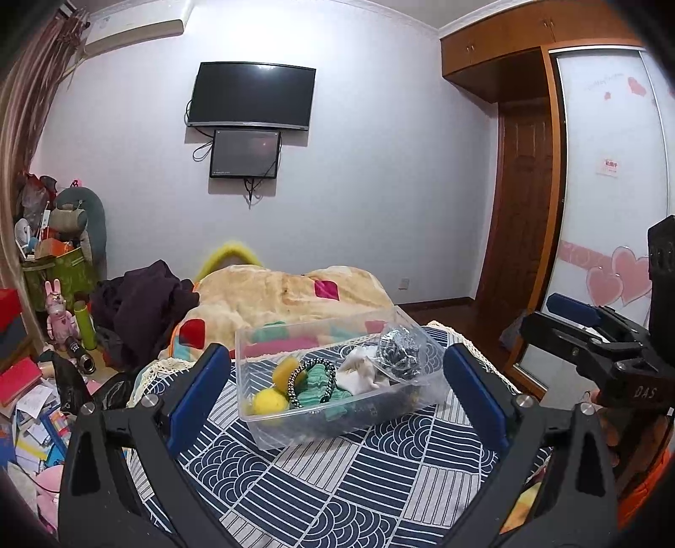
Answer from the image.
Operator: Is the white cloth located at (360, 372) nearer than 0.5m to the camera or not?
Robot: Yes.
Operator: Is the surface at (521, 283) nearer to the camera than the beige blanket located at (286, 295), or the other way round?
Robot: The beige blanket located at (286, 295).
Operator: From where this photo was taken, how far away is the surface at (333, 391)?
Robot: 0.28m.
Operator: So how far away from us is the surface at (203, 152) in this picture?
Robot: 1.27m.
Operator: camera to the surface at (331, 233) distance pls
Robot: 1.72m.
